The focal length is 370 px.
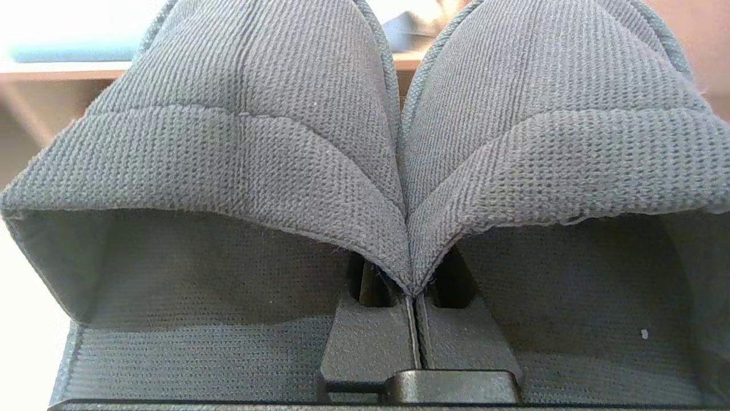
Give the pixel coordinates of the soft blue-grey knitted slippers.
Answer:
(404,143)

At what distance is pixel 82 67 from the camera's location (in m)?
0.688
